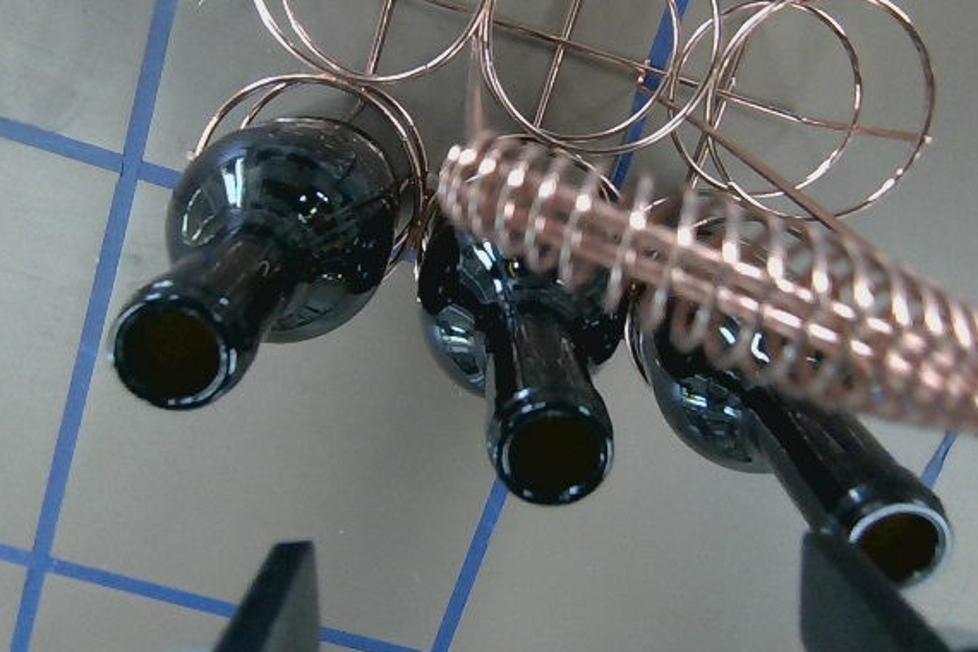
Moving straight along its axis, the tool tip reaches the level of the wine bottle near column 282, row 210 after 7.1 cm.
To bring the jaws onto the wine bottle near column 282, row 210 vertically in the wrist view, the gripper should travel 6.7 cm up.
